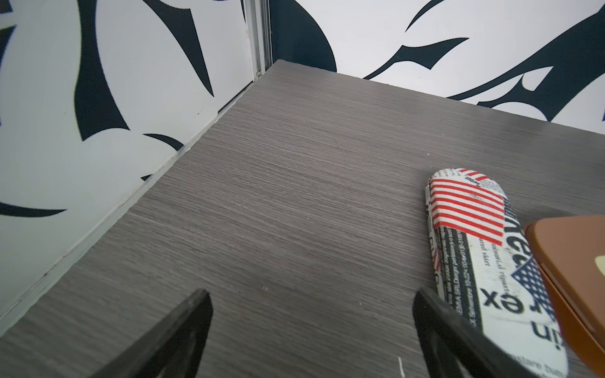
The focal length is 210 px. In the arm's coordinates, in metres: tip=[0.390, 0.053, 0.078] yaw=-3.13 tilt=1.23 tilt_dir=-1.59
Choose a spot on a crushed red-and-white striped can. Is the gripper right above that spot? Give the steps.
Crushed red-and-white striped can: at (474, 254)
Spot straight below the gripper: (299, 333)
Gap right in the picture: about 0.126 m
Gap up in the picture: about 0.041 m
Picture right, in the arm's axes = (cos(yaw), sin(yaw)) = (cos(-3.13), sin(-3.13)) = (-1.000, -0.012)
Picture up, in the arm's axes = (-sin(yaw), cos(yaw)) = (0.012, -1.000)
Move = gap right * picture right + gap up * picture up = 0.126 * (-1.000, -0.012) + 0.041 * (0.012, -1.000) = (-0.126, -0.043) m
New position = tip + move = (0.390, 0.053) + (-0.126, -0.043) = (0.264, 0.010) m
Length of the move = sqrt((-0.126)^2 + (-0.043)^2) = 0.133 m
Lined up (within 0.02 m)? 0.133 >= 0.02, so no
